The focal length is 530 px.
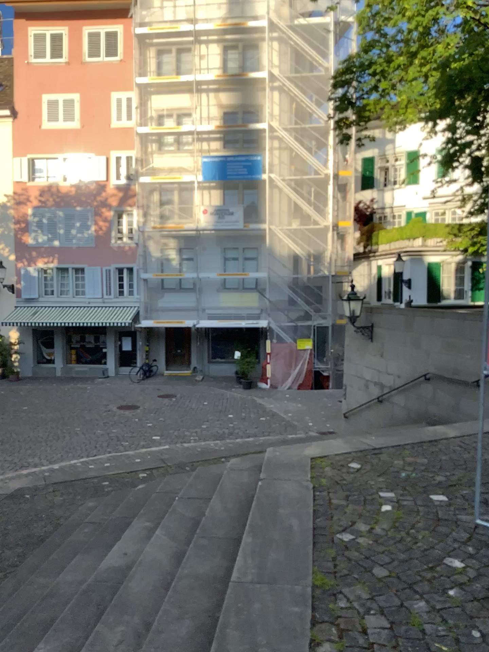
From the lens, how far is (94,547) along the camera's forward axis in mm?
3863

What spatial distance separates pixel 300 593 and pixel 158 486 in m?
2.86

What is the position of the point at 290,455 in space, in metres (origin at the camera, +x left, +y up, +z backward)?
(-0.37, -1.09, -4.24)

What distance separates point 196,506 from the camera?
3762mm

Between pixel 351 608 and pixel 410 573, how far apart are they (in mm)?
442

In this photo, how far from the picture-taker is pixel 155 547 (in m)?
3.31

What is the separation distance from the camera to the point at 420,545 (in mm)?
2730

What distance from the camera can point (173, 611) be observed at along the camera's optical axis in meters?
2.36

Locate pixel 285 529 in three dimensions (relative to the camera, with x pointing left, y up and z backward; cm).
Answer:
(-22, -112, -283)

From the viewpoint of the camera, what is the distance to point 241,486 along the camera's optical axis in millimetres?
3885

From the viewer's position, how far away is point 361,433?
4.86 meters

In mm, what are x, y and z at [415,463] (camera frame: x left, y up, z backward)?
(-1274, -1073, -3947)

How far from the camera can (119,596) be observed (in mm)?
2764

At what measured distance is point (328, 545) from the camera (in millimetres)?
2699
